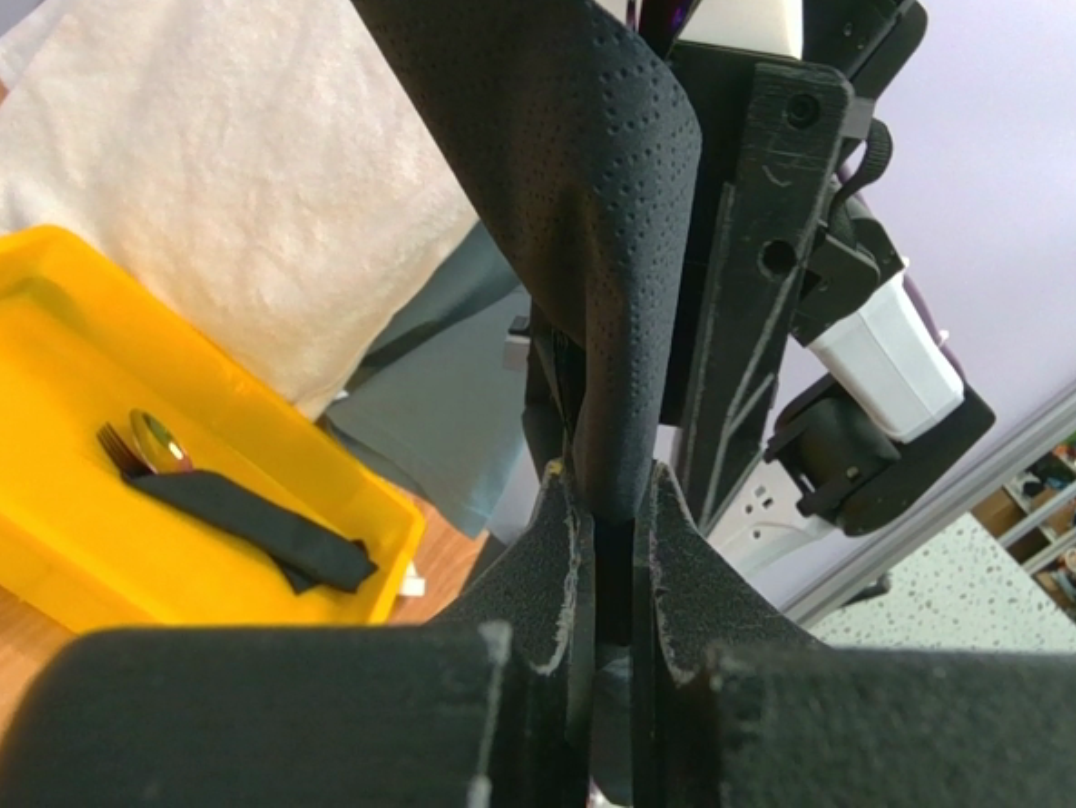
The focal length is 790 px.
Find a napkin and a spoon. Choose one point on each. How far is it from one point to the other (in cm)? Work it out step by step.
Napkin: pixel (204, 135), depth ≈ 57.7 cm
Spoon: pixel (166, 458), depth ≈ 57.1 cm
Difference across the image ≈ 24.0 cm
Depth difference = 57.7 − 57.1 = 0.6 cm
Distance = √(difference across the image² + depth difference²) = √(24.0² + 0.6²) = 24.0 cm
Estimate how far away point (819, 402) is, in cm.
54.1
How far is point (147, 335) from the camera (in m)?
0.620
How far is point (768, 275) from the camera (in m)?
0.176
